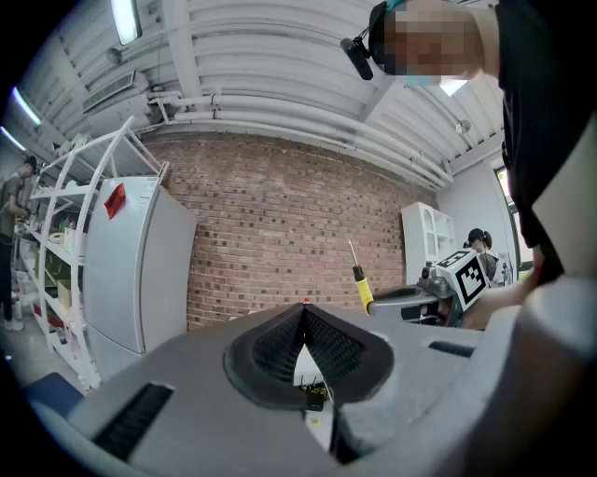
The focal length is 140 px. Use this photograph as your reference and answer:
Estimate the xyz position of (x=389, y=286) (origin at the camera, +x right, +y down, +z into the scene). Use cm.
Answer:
(96.8, 55.7, 134.8)

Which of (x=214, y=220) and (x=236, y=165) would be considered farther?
(x=236, y=165)

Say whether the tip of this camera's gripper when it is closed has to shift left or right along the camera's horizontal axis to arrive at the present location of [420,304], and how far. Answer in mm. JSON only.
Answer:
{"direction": "right", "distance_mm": 163}

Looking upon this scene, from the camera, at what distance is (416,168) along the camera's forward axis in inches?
62.06

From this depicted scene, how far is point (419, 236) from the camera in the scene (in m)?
1.290

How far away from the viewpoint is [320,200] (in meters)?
1.340

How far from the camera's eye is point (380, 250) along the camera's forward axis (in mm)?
1404

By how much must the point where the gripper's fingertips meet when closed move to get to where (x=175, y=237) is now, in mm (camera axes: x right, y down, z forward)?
(-778, -46, 590)

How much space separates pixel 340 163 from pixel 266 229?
1145 mm

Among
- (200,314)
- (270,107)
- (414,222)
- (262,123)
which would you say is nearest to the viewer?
(200,314)

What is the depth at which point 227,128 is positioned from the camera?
49.25 inches

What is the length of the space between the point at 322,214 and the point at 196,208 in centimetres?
114.0

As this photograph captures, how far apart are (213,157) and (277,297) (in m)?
1.454

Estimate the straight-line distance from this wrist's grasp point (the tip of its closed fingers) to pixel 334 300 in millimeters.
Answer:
1228

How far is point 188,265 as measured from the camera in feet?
2.889

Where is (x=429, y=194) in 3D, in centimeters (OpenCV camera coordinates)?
(231.4, -75.2, 196.1)

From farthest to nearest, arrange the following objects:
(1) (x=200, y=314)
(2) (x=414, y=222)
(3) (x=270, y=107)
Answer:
1. (2) (x=414, y=222)
2. (3) (x=270, y=107)
3. (1) (x=200, y=314)

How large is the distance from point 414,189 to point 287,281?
233.7cm

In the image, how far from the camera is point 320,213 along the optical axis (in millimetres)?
1310

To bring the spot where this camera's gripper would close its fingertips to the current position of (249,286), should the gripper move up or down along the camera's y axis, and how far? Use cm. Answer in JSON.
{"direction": "down", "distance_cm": 34.8}

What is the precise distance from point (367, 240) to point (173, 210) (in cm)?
162.9

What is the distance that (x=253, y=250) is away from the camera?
3.619 ft

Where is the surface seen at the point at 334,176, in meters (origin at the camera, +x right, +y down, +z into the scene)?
(0.364, -0.649, 1.447)

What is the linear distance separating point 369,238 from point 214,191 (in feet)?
5.201

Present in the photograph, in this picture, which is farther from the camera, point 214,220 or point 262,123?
point 262,123

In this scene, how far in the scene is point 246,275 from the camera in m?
1.053
